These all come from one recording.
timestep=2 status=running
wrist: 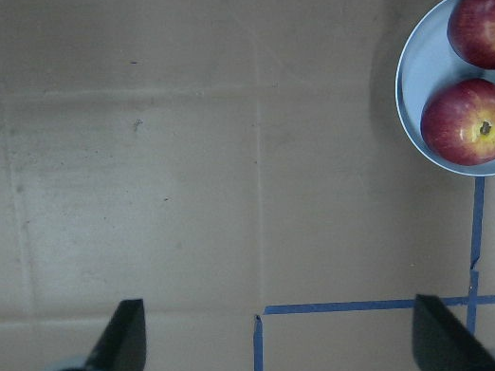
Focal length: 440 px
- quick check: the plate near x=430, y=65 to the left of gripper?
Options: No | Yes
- No
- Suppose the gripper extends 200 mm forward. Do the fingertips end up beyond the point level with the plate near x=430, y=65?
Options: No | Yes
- No
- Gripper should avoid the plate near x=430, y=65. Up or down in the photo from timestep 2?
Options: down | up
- down
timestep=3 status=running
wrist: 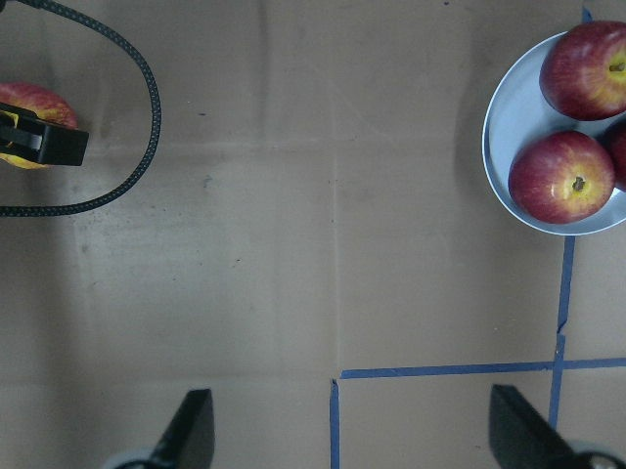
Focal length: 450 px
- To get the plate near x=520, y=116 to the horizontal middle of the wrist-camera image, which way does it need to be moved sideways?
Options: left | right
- left
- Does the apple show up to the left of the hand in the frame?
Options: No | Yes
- No
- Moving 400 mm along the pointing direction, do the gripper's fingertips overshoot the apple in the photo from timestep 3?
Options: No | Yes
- Yes
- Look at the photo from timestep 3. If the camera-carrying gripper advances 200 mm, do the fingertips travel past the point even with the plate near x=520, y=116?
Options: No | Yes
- No
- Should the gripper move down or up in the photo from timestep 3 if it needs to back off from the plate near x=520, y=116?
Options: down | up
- down
